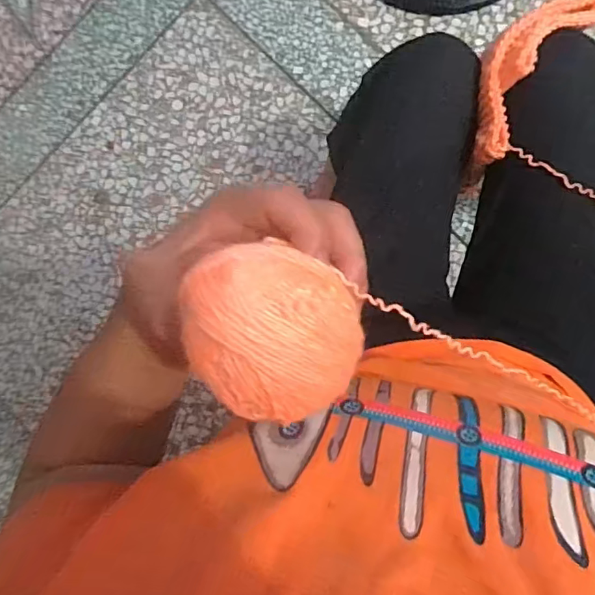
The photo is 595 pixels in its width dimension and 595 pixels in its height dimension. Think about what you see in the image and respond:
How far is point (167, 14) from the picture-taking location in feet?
3.325

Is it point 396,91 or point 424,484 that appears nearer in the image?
point 424,484

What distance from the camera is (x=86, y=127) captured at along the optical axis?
40.39 inches

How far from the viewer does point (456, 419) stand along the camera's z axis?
286 millimetres

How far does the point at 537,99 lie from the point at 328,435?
0.368m

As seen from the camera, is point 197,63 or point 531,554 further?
point 197,63

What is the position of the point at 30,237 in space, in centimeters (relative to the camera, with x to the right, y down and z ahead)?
(-52.6, -11.8, 101.3)

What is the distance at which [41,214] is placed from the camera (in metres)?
1.016

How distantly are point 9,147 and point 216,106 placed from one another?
0.434 metres

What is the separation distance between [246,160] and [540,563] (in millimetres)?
855

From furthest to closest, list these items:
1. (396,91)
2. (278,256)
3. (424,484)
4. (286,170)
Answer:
(286,170), (396,91), (424,484), (278,256)

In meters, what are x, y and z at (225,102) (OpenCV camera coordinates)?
(-0.137, -0.373, 0.980)

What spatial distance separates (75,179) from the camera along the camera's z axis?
1.014m

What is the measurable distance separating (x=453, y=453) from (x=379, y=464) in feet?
0.134

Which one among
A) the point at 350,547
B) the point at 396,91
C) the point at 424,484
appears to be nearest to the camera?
the point at 350,547

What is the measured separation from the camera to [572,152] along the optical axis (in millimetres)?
442

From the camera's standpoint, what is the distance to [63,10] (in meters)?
1.054

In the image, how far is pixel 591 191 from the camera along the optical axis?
43.5 centimetres

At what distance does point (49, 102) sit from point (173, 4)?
0.316 meters

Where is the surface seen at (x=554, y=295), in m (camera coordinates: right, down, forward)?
(0.223, -0.001, 0.436)

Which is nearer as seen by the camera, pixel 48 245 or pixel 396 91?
pixel 396 91

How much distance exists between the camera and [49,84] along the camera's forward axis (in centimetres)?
104.1

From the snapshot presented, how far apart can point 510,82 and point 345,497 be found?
401mm
